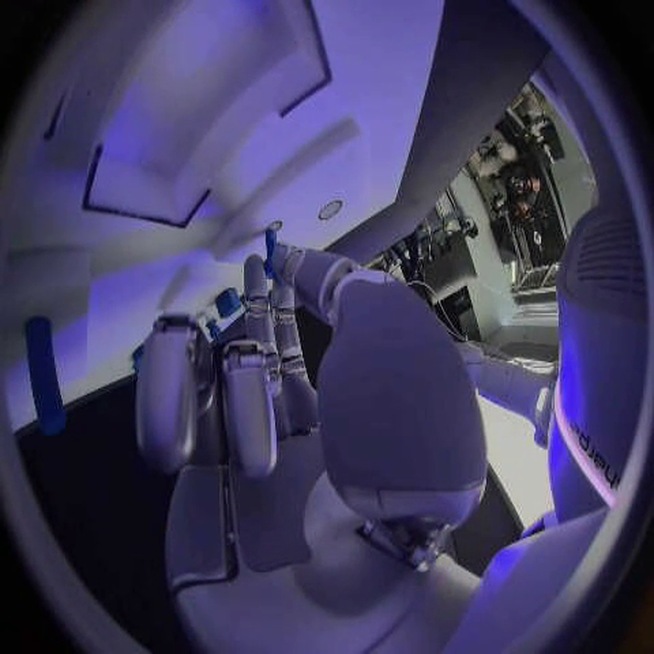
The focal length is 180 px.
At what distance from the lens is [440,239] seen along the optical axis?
128.7 cm

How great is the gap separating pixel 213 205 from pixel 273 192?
0.034 meters

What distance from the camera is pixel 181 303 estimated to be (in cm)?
13.2

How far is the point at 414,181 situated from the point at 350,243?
13.3 centimetres

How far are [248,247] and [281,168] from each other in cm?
6.0

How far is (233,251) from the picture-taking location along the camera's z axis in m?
0.120

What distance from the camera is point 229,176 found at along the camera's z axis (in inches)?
2.53

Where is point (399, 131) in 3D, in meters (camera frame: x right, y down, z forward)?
(0.054, -0.108, 0.093)

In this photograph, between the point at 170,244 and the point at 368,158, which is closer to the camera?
the point at 170,244

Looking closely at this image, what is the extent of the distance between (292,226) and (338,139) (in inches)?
2.60

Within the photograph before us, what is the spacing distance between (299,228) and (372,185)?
7.8 centimetres

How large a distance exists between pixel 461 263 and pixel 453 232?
0.223 m

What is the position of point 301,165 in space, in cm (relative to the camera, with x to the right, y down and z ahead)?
(-1.1, -6.9, 8.4)

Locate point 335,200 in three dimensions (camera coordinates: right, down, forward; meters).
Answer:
(0.011, -0.083, 0.138)

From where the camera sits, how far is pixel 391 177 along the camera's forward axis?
6.00 inches

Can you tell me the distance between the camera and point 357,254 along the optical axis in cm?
39.9

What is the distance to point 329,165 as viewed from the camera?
0.314 ft

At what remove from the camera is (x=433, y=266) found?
1335 millimetres

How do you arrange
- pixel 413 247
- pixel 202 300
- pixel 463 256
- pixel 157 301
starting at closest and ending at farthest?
pixel 157 301, pixel 202 300, pixel 413 247, pixel 463 256

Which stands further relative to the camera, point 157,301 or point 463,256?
point 463,256

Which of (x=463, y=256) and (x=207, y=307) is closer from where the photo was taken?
(x=207, y=307)

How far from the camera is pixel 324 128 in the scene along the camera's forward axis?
0.070 m

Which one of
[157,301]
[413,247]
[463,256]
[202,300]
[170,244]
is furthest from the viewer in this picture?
[463,256]
